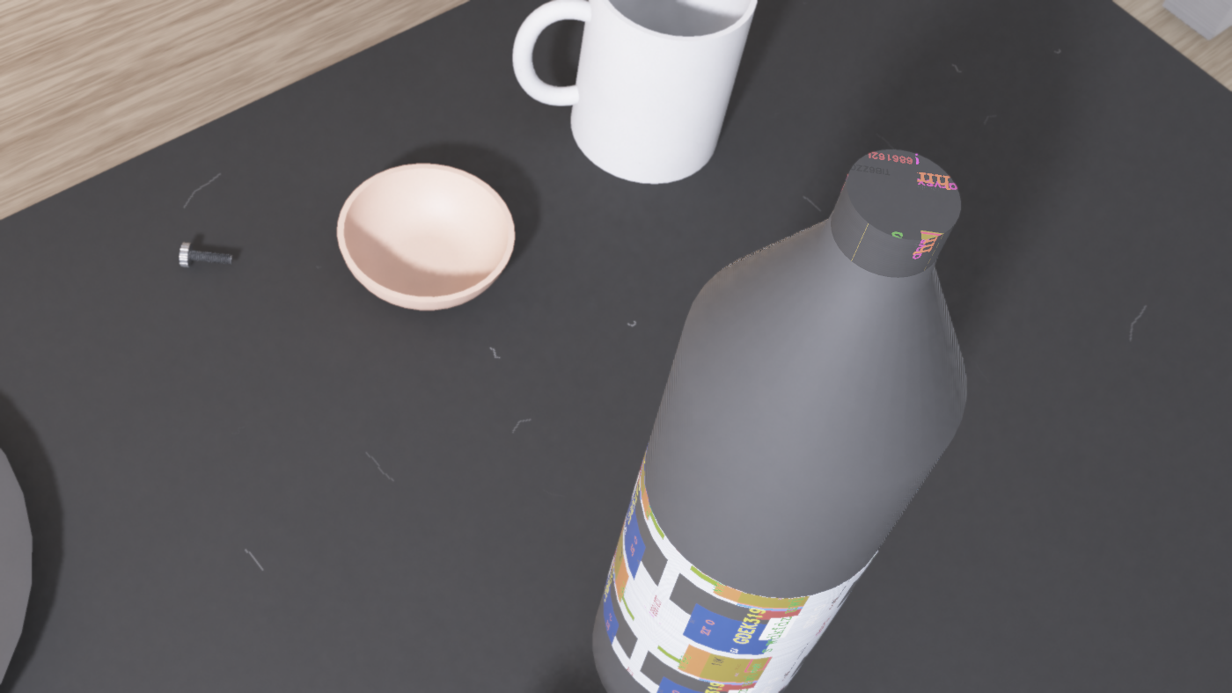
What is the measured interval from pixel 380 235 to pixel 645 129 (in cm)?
14.8

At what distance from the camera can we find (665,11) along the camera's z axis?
757mm

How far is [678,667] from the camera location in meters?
0.521

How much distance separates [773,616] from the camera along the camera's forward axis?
1.537 feet

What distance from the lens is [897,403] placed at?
1.253 feet

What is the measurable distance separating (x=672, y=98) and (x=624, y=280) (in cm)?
9.7

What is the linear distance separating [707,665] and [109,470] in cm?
29.0

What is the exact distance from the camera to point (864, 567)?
0.466 metres

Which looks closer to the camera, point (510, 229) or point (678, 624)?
point (678, 624)

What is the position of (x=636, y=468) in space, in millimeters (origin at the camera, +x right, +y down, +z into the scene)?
(10, 58, 654)

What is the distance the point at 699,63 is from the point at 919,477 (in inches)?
13.11

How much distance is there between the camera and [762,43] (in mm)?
827

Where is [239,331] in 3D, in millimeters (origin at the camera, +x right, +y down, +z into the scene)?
(-183, -7, 667)

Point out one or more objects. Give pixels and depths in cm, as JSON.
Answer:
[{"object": "bolt", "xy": [201, 256], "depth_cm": 67.9}, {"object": "bowl", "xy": [425, 236], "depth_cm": 70.9}]

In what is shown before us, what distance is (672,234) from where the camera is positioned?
0.737 m

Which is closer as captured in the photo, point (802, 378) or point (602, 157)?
point (802, 378)

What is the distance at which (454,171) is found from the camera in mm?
703

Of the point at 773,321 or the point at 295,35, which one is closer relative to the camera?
the point at 773,321
